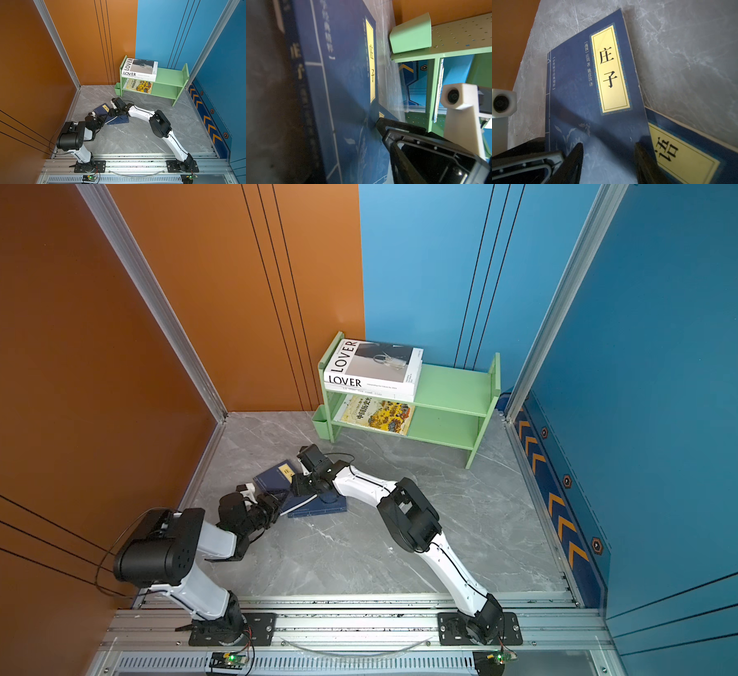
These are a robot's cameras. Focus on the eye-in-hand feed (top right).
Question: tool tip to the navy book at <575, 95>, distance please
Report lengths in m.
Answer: 0.077 m

